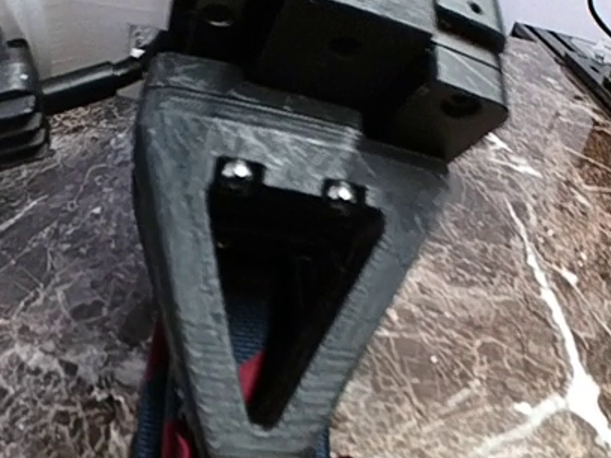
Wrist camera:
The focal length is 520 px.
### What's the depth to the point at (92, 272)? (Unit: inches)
6.2

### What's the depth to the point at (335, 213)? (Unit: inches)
4.1

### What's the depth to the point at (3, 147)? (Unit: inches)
4.2

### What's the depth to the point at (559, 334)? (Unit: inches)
6.2

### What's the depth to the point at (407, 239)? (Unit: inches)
4.1

